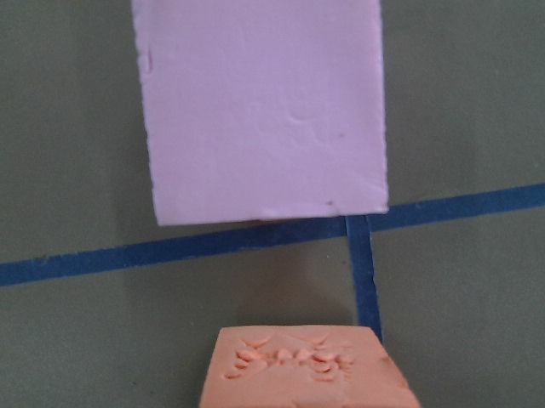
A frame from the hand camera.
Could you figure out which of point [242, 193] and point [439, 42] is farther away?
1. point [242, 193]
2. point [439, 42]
2
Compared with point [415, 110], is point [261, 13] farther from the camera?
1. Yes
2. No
2
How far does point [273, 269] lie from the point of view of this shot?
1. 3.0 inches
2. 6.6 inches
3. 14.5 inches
2
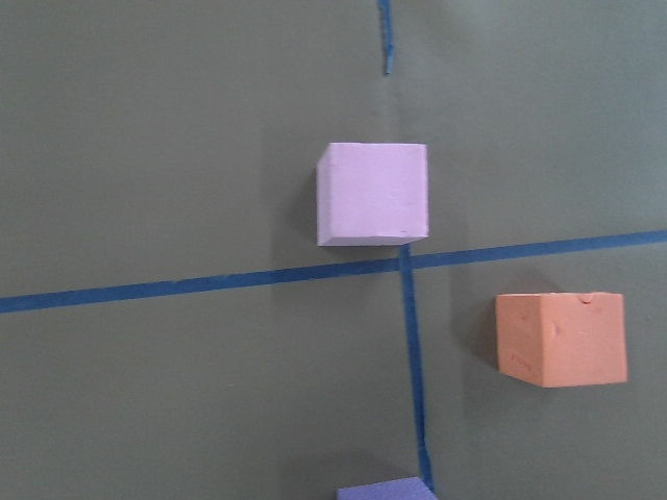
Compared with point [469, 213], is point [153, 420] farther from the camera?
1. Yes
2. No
2
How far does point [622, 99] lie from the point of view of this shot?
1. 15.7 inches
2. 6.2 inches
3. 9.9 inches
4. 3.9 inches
1
